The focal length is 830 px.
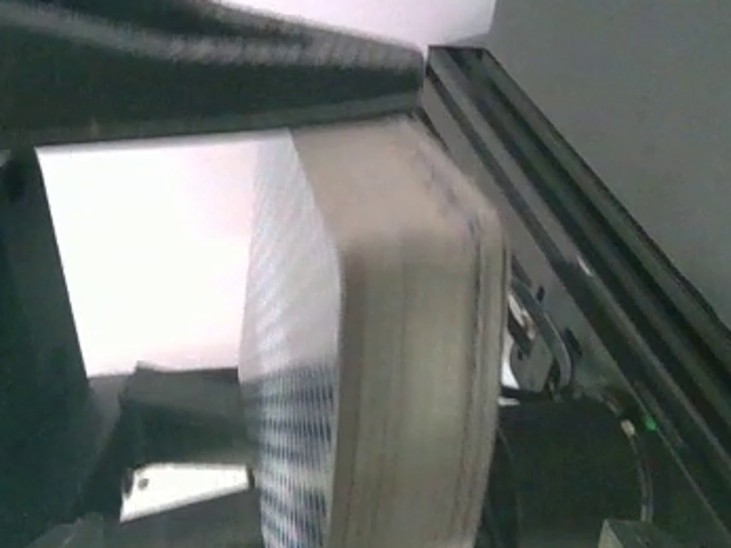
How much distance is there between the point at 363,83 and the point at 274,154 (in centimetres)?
1.7

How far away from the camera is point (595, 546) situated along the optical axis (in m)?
0.302

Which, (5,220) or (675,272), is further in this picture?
(675,272)

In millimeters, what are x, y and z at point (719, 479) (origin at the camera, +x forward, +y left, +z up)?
(287, -121, -71)

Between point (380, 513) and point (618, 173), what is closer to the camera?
point (380, 513)

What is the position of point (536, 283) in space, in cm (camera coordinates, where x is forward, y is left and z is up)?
(40.3, -8.2, -0.5)

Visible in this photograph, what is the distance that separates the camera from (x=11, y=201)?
13.9 cm

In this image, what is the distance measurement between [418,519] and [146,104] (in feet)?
0.179

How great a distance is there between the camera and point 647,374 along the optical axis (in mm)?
322

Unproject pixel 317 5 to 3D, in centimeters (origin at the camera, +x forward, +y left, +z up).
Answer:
(50.7, 3.0, 16.5)

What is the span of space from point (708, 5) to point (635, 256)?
10.0 centimetres

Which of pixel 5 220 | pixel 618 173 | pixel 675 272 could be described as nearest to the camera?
pixel 5 220

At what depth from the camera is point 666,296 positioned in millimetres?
321

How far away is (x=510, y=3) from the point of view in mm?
434

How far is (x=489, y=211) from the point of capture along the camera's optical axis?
0.077 metres

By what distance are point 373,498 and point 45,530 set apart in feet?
0.250

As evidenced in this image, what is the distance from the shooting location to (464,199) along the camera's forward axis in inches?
3.13

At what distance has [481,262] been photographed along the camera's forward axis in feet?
0.244

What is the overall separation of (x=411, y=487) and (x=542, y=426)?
23.2 cm

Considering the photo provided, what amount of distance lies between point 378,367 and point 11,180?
91 mm

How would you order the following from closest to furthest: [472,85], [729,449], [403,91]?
[403,91] → [729,449] → [472,85]

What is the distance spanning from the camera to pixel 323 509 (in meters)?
0.083

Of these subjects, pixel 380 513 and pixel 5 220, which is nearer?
pixel 380 513
